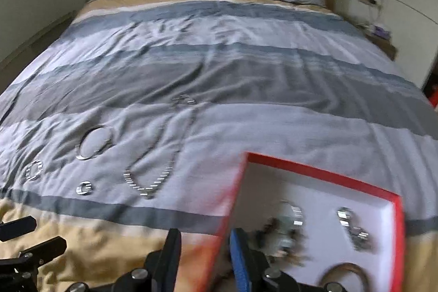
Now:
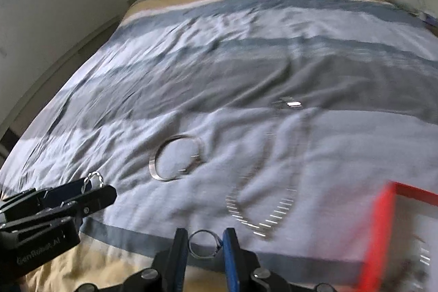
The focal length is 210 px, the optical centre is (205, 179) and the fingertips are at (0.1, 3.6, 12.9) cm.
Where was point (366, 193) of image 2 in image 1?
[237, 165]
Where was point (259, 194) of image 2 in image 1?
[147, 166]
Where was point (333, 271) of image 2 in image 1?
[198, 222]
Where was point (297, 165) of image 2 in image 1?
[180, 145]
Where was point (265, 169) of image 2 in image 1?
[156, 148]
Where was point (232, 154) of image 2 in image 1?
[133, 138]
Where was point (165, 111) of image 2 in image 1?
[92, 106]
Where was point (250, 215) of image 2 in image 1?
[139, 181]
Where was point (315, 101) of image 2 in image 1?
[207, 97]
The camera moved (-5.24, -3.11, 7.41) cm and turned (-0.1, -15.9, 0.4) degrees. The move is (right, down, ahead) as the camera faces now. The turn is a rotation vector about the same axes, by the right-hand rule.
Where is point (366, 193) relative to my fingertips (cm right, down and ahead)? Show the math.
In image 1: (237, 165)
Lens distortion: too large to triangulate
Depth by eye ≈ 15.9 cm
Right of the camera ≈ 15.7 cm
Down from the camera ≈ 1.4 cm
Offset = (right, down, depth) − fingertips = (15.7, 1.4, 15.9) − (0.1, 3.6, 12.9) = (15.6, -2.2, 3.0) cm
Is that point where the fingertips would close? no
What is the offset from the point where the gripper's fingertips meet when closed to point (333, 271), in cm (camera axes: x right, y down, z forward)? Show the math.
In image 1: (198, 222)
Lens distortion: too large to triangulate
Depth by eye ≈ 13.8 cm
Right of the camera ≈ 10.6 cm
Down from the camera ≈ 7.7 cm
Offset = (right, down, depth) − fingertips = (10.6, 7.7, 13.8) − (0.1, 3.6, 12.9) = (10.5, 4.1, 0.9) cm
Is that point where the fingertips would close? no
